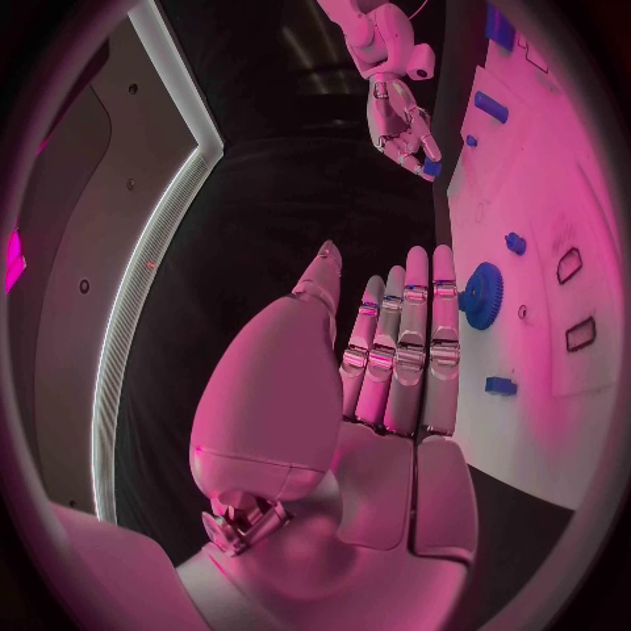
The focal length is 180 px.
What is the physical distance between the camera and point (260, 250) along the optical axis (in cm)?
77.4

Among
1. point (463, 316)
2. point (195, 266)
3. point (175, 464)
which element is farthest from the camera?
point (195, 266)

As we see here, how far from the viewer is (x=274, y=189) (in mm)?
868

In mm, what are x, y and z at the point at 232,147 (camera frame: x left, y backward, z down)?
(766, -1220, -1206)

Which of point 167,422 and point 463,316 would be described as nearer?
point 463,316

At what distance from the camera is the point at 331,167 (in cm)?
80.6

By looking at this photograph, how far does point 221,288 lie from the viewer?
0.775m

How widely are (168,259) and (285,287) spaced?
988 mm

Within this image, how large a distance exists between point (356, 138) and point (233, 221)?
0.799 meters

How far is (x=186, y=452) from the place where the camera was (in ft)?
1.959

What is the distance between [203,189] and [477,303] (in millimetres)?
1658

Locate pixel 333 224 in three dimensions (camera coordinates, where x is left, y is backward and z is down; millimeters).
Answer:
(-63, -714, -312)

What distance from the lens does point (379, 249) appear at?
0.636 m

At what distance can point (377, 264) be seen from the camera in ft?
2.036

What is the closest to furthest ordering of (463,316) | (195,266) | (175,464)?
(463,316) → (175,464) → (195,266)

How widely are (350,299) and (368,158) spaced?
638 millimetres

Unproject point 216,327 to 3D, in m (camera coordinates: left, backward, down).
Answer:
(0.455, -0.726, 0.039)

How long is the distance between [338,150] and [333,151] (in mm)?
30

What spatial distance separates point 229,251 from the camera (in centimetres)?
82.7

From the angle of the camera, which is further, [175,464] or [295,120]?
[295,120]

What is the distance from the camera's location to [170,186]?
0.925m

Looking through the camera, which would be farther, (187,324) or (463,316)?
(187,324)

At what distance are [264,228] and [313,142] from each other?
22.29 inches
